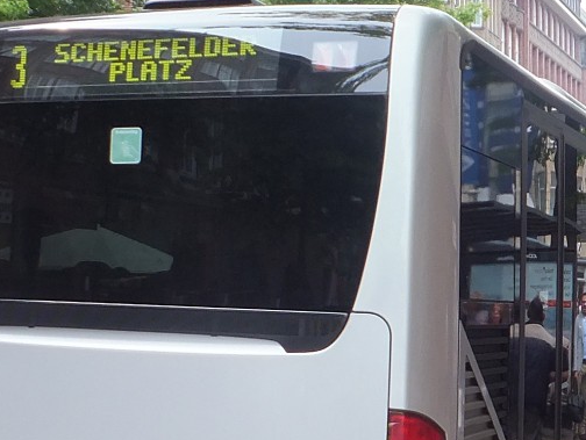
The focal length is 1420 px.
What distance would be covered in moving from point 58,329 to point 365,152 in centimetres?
128

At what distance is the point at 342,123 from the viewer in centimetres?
465

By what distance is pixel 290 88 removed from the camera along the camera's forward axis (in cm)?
475

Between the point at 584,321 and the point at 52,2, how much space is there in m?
16.0

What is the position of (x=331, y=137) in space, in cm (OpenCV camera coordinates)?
(13, -27, 466)

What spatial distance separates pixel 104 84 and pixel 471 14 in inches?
1088

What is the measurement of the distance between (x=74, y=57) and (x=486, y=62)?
148cm

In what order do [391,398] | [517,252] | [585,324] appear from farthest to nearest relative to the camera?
[585,324] → [517,252] → [391,398]

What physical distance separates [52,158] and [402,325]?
1485mm

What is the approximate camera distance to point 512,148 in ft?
17.8

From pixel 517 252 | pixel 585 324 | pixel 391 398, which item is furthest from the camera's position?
pixel 585 324

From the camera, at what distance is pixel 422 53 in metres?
4.61

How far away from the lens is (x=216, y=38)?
492 cm

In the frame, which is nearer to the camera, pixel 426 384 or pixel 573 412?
pixel 426 384

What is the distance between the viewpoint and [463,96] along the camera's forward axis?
4870 millimetres

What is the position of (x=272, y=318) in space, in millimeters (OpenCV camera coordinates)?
(-66, 323, 4627)

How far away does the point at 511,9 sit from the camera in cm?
7584

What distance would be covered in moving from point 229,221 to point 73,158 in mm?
687

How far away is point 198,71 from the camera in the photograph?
16.1 feet

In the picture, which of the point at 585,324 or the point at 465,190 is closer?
the point at 465,190

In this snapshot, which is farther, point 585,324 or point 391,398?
point 585,324

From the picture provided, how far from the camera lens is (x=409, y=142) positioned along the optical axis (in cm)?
454

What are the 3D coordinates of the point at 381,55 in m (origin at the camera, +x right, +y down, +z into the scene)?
(0.29, -0.53, 4.64)
